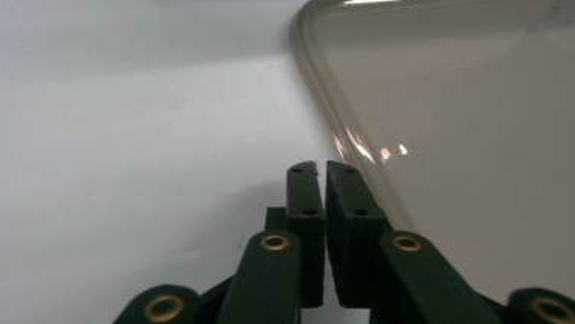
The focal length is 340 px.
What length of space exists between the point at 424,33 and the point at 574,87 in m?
0.094

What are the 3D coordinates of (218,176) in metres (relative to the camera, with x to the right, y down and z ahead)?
(-0.026, 0.006, 0.129)

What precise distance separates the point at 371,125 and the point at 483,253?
7.0 cm

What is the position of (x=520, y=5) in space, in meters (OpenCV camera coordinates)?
(0.154, -0.104, 0.223)

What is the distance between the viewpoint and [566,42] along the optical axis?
213 mm

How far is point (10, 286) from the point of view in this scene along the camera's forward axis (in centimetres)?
9.8

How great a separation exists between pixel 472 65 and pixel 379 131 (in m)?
0.080

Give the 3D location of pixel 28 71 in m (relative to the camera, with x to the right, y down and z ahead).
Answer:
(-0.105, -0.037, 0.137)

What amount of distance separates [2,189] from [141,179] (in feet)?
0.147

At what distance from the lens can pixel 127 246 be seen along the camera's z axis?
0.360ft

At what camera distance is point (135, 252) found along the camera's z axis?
10.9 cm

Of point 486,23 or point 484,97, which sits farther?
point 486,23

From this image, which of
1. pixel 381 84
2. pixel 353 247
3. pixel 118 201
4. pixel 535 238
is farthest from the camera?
pixel 381 84

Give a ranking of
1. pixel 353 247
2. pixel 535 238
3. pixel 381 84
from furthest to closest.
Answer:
pixel 381 84
pixel 535 238
pixel 353 247

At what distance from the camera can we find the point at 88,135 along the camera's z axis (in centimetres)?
12.7

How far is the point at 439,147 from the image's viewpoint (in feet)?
0.523

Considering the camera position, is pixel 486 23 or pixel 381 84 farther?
pixel 486 23

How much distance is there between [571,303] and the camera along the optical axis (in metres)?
0.056

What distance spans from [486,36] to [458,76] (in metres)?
0.044

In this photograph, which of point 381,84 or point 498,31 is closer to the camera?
point 381,84

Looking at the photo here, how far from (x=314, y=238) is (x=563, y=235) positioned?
0.135 metres

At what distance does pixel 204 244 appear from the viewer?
11.5 cm

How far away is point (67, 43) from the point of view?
146 millimetres
